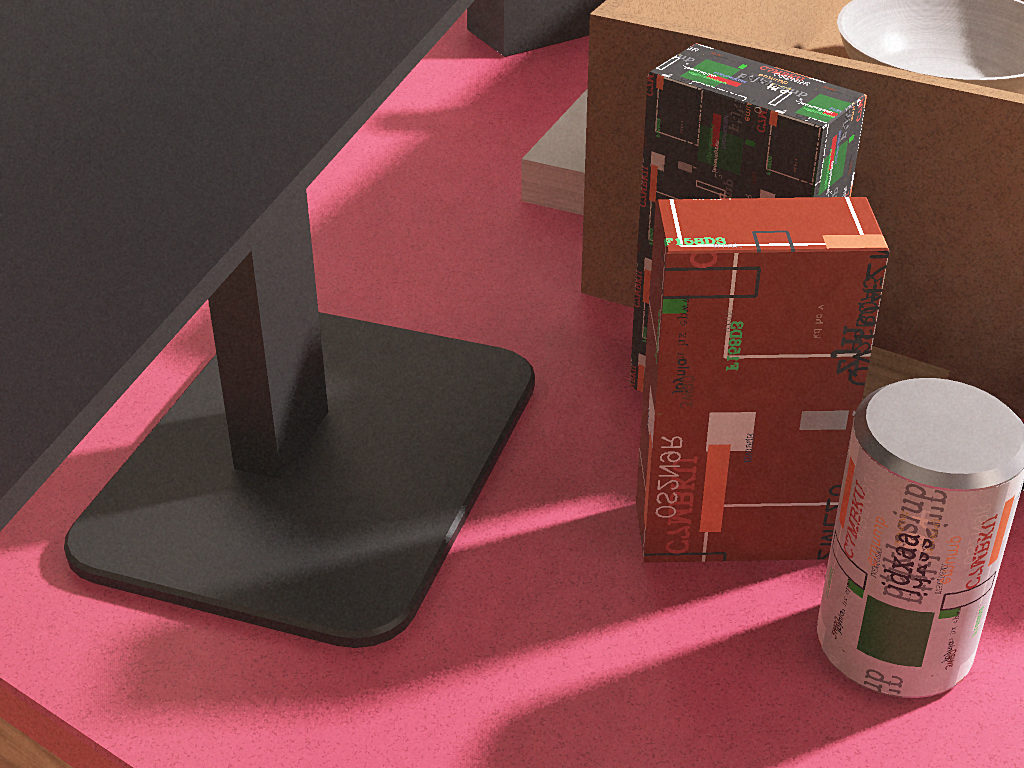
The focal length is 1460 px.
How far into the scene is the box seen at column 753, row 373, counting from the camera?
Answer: Around 60.4 cm.
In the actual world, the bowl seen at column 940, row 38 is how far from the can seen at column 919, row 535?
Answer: Around 63.8 cm.
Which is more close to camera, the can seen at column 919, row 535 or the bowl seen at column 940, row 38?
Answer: The can.
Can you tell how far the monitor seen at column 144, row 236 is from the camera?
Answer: Around 51.6 cm.
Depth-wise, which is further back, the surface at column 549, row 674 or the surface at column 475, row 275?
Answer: The surface at column 475, row 275.
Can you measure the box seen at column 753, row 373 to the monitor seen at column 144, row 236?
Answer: Around 25.0 cm.
